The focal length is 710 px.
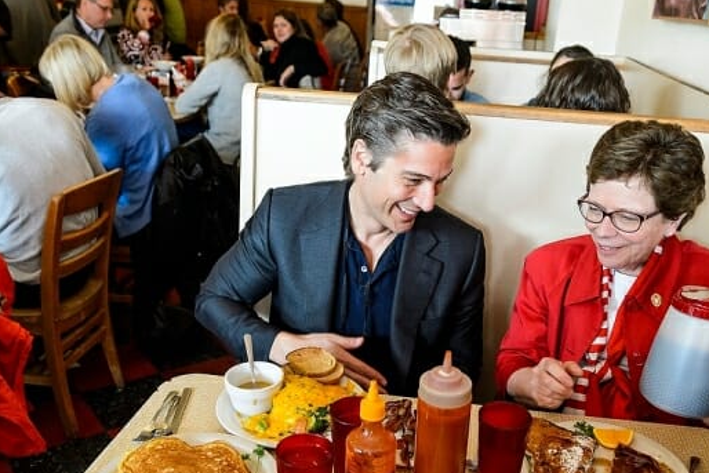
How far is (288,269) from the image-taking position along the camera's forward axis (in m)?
1.89

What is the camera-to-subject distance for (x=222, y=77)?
14.1 ft

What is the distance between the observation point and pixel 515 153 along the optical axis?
6.74 feet

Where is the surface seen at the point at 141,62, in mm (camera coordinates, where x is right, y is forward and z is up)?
(-1668, 5869, 1355)

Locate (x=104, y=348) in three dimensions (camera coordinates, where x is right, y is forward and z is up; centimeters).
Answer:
(-106, 306, -48)

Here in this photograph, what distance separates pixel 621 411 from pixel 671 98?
66.6 inches

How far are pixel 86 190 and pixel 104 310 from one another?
705 millimetres

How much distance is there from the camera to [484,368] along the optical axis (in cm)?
225

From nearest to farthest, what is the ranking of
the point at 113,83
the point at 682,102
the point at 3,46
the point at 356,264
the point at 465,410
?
the point at 465,410 → the point at 356,264 → the point at 682,102 → the point at 113,83 → the point at 3,46

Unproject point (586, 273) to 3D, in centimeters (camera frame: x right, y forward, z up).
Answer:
(55, 166, -9)

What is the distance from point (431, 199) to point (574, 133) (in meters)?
0.58

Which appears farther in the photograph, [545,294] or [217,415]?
[545,294]

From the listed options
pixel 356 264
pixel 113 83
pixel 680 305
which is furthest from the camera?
pixel 113 83

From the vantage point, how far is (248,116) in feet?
6.91

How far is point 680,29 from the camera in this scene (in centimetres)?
289

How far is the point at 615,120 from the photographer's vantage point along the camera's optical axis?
2.01 meters

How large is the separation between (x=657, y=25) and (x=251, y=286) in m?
2.47

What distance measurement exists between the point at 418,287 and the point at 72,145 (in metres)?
1.64

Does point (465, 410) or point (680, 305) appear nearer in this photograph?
point (465, 410)

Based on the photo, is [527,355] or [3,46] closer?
[527,355]

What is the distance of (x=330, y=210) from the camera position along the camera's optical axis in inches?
73.4

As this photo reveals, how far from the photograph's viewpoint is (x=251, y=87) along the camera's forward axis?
212 cm

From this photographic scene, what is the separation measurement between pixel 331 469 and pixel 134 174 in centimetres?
274
